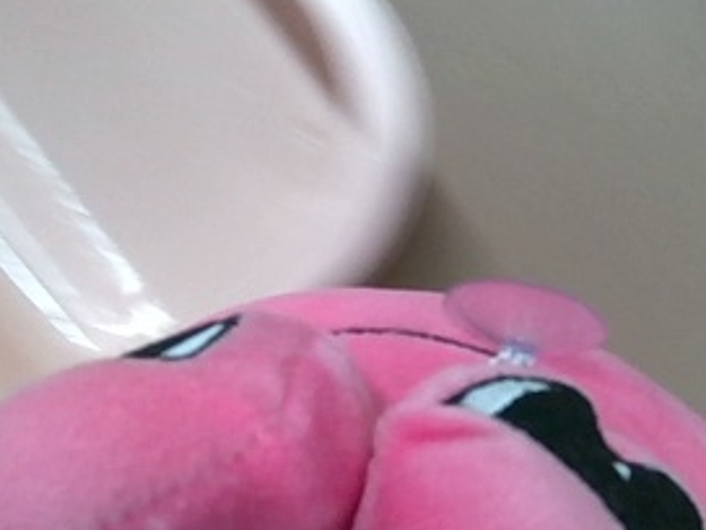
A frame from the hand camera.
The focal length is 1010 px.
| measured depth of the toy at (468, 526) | 116 mm |
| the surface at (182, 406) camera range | 124 mm |
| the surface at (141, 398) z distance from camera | 126 mm |
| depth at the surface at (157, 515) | 112 mm |
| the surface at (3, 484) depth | 116 mm |
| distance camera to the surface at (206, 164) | 434 mm |
